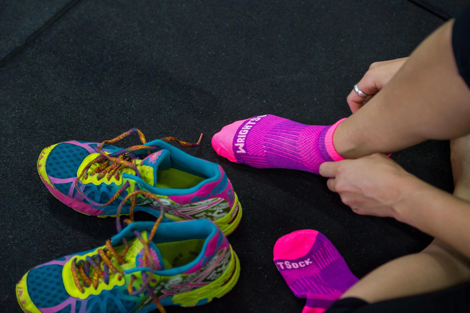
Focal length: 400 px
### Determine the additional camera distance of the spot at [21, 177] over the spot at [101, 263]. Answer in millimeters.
116 mm

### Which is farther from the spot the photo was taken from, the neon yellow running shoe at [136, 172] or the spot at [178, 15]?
the spot at [178, 15]

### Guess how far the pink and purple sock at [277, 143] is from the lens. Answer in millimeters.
544 mm

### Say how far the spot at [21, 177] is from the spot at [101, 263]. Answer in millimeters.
216 mm

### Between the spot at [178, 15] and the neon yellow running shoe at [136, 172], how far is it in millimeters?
356 mm

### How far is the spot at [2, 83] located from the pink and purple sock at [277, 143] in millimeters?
464 mm

